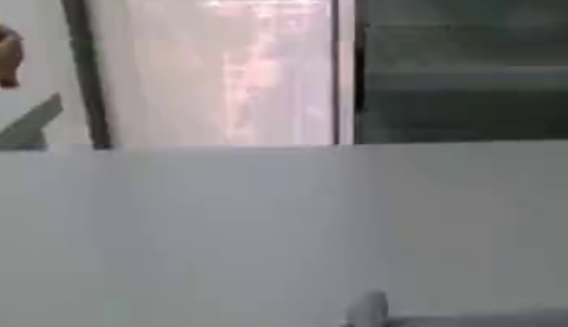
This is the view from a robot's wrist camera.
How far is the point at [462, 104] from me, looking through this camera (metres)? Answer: ~1.313 m
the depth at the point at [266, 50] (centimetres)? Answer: ~155.2 cm
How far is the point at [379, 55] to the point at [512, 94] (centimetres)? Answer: ~45.1 cm
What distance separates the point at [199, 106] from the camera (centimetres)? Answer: ~162.8 cm
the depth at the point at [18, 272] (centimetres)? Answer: ~28.6 cm
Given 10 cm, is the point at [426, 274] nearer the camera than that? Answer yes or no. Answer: no
